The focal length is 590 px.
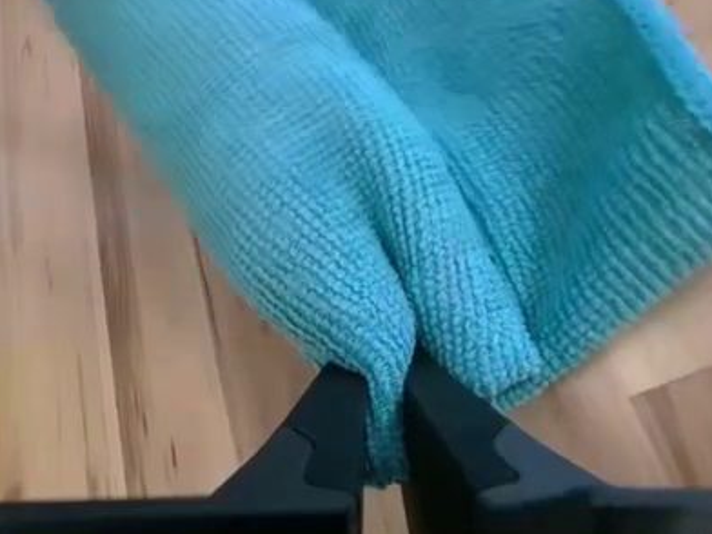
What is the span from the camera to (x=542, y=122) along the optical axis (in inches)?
4.51

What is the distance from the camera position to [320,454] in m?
0.066

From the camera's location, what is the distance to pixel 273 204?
114 mm

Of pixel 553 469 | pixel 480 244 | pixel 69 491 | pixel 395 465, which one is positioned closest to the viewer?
pixel 553 469

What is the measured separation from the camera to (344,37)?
0.140 m

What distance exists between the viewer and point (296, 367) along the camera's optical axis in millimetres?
131

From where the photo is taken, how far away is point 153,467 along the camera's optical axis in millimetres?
152

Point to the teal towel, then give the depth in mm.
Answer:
[411, 318], 104 mm

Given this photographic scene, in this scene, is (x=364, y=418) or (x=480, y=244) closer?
(x=364, y=418)

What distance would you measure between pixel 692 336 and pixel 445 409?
0.041 metres

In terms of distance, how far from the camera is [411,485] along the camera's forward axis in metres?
0.083

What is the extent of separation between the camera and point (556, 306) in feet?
0.339

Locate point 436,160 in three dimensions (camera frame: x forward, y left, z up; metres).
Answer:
(0.116, -0.016, 0.021)

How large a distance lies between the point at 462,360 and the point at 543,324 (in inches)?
0.65

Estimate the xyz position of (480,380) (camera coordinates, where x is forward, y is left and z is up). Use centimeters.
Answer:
(10.0, -2.1, -1.9)

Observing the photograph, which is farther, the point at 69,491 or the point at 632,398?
the point at 69,491

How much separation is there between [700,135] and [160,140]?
0.351 ft
